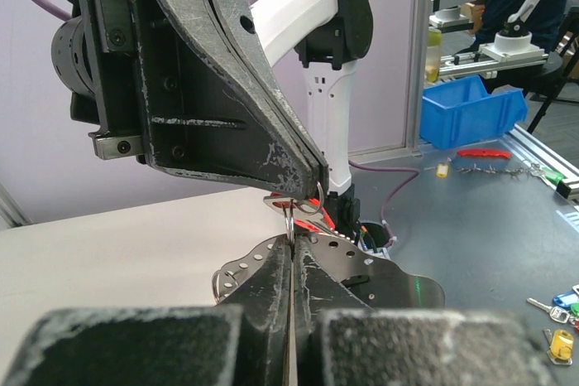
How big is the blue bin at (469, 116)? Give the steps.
True span ≈ 23.8 cm
Edge pixels: (421, 122), (523, 97)
Span in pixels = √((523 − 421)² + (122 − 97)²) = 105 px
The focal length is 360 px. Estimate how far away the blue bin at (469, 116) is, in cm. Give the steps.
Depth = focal length × true span ÷ span in pixels = 360 × 23.8 ÷ 105 = 81.6 cm
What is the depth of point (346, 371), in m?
0.031
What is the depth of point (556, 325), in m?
0.495
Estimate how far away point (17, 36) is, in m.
0.675
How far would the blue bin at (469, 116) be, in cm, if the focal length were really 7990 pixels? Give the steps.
Depth = focal length × true span ÷ span in pixels = 7990 × 23.8 ÷ 105 = 1811.1 cm
